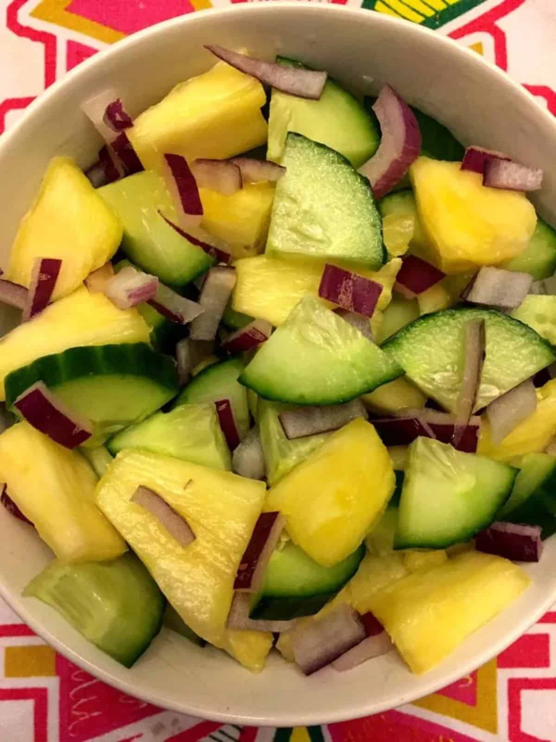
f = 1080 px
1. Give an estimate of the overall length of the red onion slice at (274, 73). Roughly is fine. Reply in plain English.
1 in.
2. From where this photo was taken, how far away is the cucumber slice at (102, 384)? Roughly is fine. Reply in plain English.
Depth: 8 in.
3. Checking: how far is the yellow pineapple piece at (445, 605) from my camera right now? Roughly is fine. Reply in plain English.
8 in or so.
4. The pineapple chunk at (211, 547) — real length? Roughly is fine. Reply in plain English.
2 in or so.
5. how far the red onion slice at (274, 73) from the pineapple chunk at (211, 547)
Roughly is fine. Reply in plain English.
About 4 in, straight-line.
